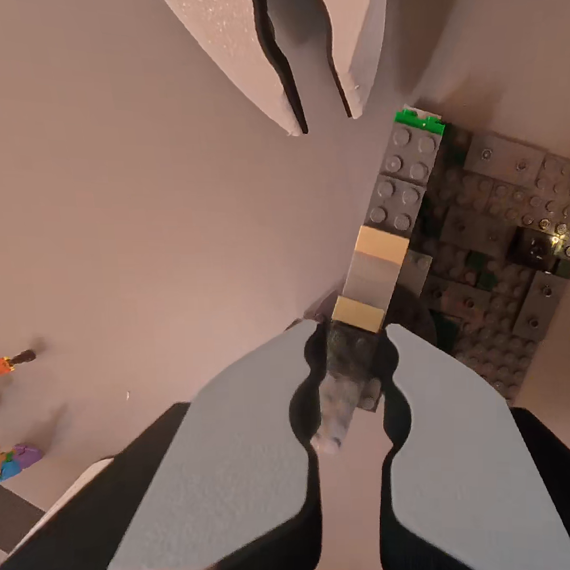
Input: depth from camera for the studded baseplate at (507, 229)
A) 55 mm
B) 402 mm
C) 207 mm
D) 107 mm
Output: C
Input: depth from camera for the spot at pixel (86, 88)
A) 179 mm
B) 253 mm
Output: B
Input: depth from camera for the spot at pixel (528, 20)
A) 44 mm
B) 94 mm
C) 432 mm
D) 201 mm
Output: D
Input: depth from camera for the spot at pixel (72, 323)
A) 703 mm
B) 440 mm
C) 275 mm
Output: C
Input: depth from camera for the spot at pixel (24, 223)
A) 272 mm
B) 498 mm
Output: A
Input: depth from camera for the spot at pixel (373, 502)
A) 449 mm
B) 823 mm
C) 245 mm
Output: C
